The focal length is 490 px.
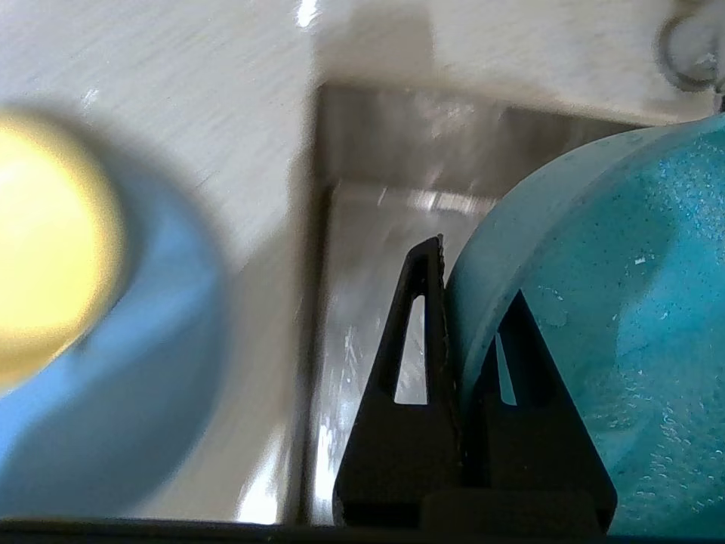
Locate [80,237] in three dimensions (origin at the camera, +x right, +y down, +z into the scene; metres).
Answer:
(-0.155, -0.019, 0.282)

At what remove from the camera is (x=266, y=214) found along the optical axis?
30.3 cm

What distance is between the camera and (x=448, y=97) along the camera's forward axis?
32.1cm

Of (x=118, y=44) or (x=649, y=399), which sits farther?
(x=118, y=44)

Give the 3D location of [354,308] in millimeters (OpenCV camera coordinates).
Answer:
(-4, 23, 305)

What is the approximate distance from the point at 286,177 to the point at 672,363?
0.761 ft

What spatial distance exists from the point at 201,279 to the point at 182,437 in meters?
0.091

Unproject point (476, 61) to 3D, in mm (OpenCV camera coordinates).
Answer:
(77, -142, 326)

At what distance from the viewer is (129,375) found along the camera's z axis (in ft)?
0.927

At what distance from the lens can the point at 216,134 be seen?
0.303 m

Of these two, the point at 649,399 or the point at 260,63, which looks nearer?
the point at 649,399

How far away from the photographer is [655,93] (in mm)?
337

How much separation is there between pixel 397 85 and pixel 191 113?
0.128m

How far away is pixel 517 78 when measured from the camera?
1.079 ft

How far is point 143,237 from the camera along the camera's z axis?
29.0cm

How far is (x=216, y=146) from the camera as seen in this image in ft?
0.991

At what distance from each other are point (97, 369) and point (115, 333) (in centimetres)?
2.1

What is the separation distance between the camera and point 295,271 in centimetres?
30.2

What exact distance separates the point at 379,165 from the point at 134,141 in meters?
0.145

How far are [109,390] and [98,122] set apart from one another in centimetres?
15.3
